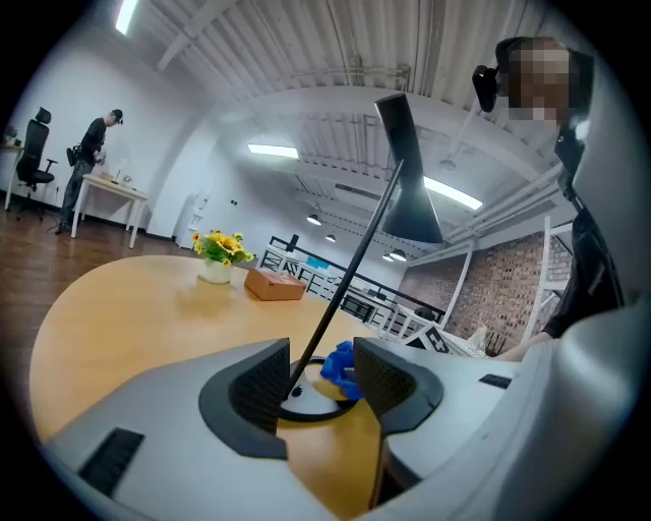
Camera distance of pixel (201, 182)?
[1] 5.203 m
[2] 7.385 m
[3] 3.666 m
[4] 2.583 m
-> [4] 2.583 m
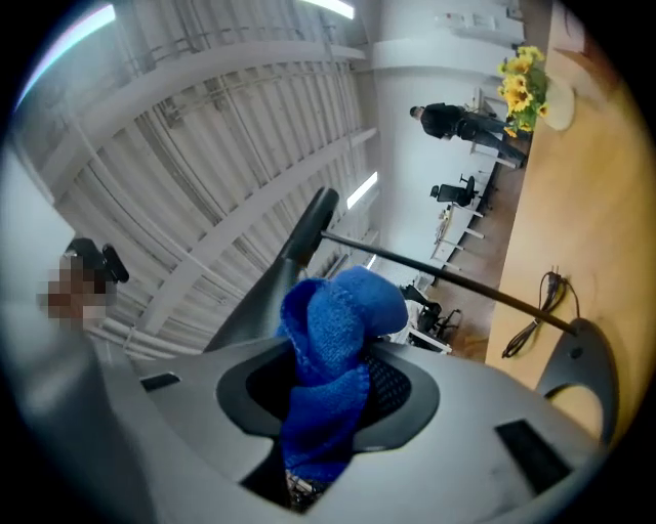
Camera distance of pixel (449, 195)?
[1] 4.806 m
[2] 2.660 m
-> [2] 2.660 m
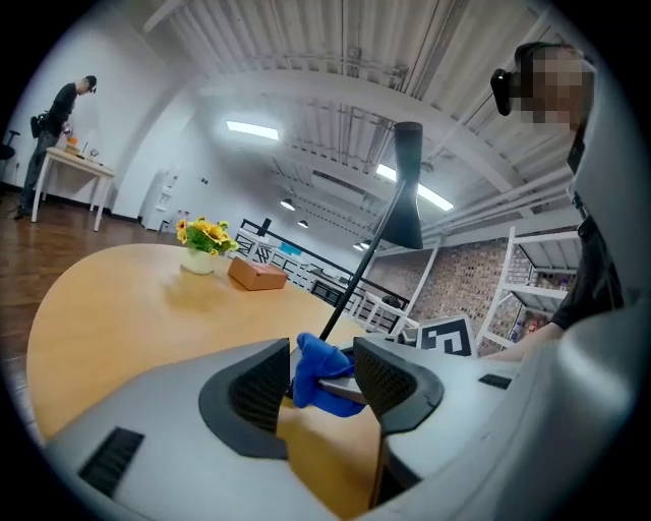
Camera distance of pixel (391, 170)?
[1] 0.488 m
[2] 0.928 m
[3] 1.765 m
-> [3] 1.765 m
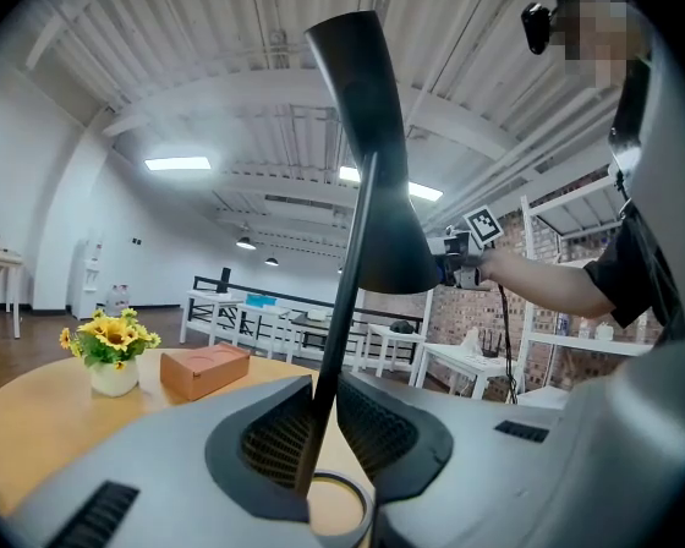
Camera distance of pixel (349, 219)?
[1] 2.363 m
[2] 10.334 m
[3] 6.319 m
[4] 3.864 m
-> [4] 3.864 m
